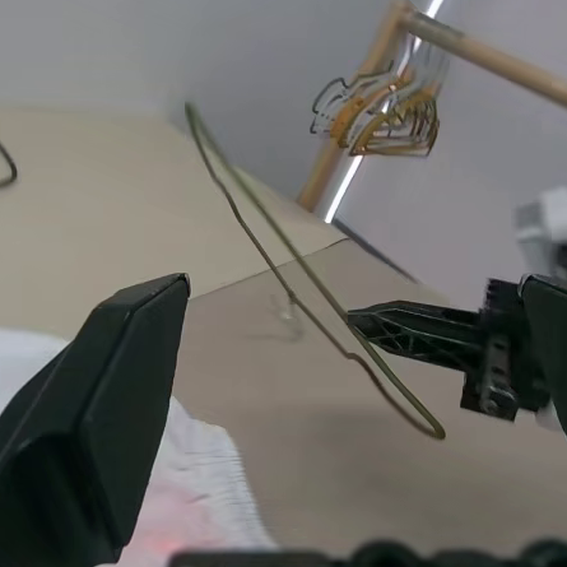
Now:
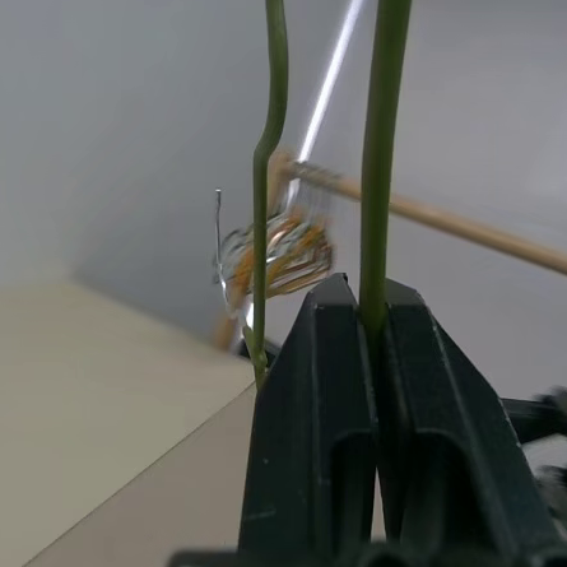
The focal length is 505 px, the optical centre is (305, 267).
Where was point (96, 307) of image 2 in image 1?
[188, 148]
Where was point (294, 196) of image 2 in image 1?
[408, 54]
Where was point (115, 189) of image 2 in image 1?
[219, 28]
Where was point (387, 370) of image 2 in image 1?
on the gripper
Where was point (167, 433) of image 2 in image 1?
[243, 264]
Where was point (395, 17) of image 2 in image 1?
out of view
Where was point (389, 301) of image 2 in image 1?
on the gripper
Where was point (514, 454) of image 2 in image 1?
on the gripper
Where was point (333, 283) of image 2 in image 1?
on the gripper
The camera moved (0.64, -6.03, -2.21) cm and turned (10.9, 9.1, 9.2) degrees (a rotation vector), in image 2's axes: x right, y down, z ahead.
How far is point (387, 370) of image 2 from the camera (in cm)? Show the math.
In image 1: it moves with the camera, so can't triangulate
Depth ≈ 6.7 cm
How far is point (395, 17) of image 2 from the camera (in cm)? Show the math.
In image 1: out of view, so can't triangulate
Depth ≈ 5.8 cm
